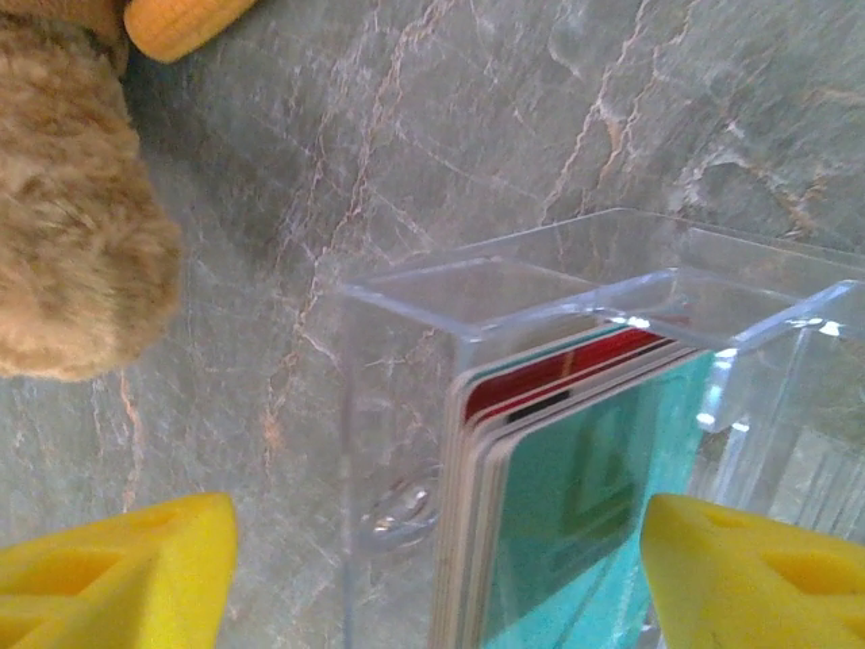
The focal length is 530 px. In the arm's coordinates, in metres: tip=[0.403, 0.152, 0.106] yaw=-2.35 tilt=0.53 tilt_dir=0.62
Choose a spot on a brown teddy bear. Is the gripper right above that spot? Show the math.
Brown teddy bear: at (88, 242)
Spot straight below the gripper: (578, 346)
Offset right in the picture ≈ -0.094 m
Offset up in the picture ≈ 0.039 m
Picture right, in the arm's axes = (cos(yaw), sin(yaw)) = (cos(-2.35), sin(-2.35)) = (-0.703, -0.711)
Picture up, in the arm's axes = (-sin(yaw), cos(yaw)) = (0.711, -0.703)
Move = offset right × picture right + offset up × picture up = -0.094 × (-0.703, -0.711) + 0.039 × (0.711, -0.703) = (0.094, 0.039) m
Goal = tip + move = (0.403, 0.152) + (0.094, 0.039) = (0.497, 0.191) m
Length of the move = √(0.094² + 0.039²) = 0.102 m
Lined up (within 0.02 m)? 0.102 ≥ 0.02, so no
